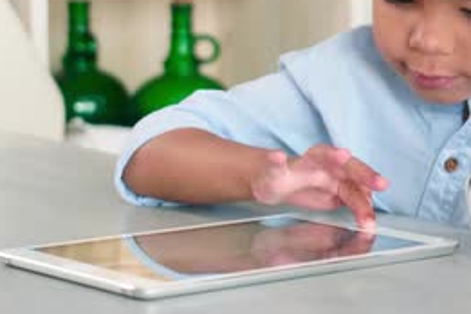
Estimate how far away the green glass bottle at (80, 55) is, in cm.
264.3
